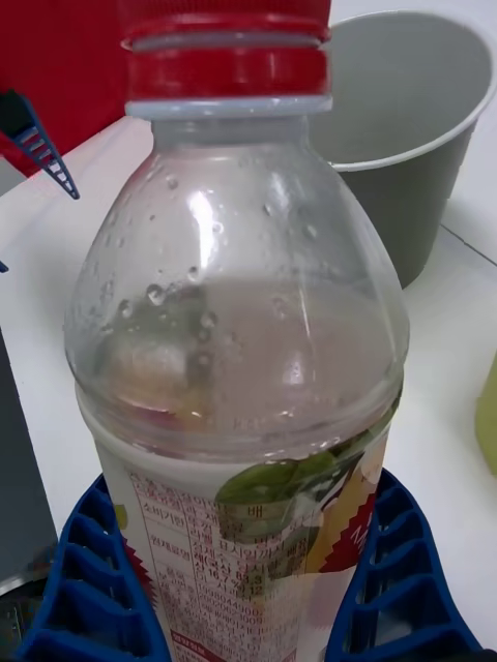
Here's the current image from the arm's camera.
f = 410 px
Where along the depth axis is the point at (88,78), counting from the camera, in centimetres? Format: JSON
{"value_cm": 74.1}
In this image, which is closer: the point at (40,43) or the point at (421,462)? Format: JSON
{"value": "point at (421,462)"}
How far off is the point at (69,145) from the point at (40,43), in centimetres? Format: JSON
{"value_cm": 17.3}
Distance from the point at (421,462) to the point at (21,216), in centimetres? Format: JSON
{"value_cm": 75.5}
